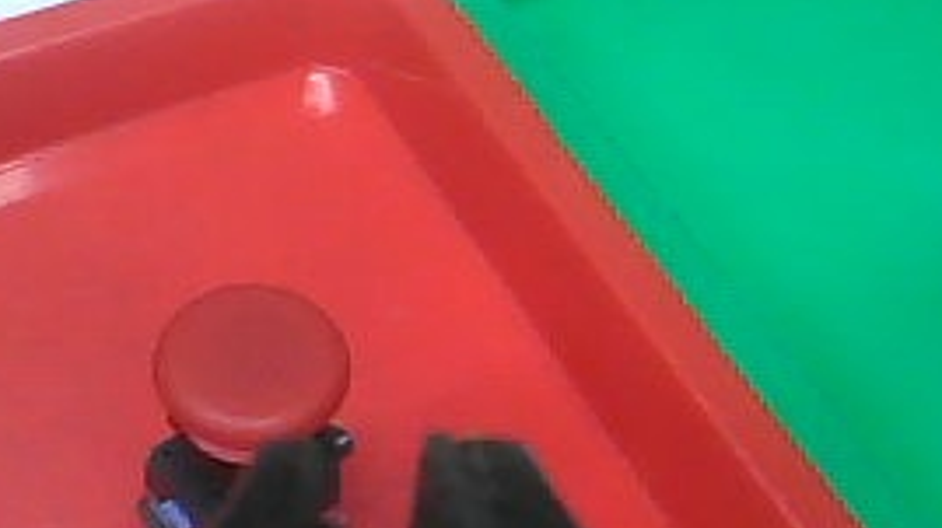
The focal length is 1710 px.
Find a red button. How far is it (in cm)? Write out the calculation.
Pixel: (253, 368)
Edges: (162, 402), (338, 331)
Size in pixels = √((338 - 162)² + (402 - 331)²) = 190 px
Physical size ≈ 3.7 cm
Depth = focal length × physical size / size in pixels = 1710 × 3.7 / 190 = 33.3 cm
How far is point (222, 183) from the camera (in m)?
0.46
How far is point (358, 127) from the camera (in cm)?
47.6
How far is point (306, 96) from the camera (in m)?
0.48
